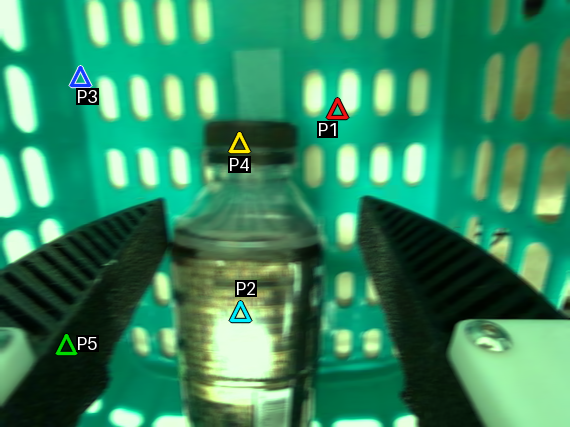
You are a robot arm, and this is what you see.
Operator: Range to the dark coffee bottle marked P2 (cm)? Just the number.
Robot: 13.2
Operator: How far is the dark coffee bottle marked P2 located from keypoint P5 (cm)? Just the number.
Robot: 6.5
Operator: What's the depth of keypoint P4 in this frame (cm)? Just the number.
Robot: 13.4
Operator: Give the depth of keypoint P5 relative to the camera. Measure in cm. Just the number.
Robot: 7.5
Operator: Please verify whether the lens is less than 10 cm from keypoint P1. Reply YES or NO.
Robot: NO
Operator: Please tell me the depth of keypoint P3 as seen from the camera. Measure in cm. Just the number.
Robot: 18.0
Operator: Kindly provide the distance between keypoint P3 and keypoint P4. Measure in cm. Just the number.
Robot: 10.9
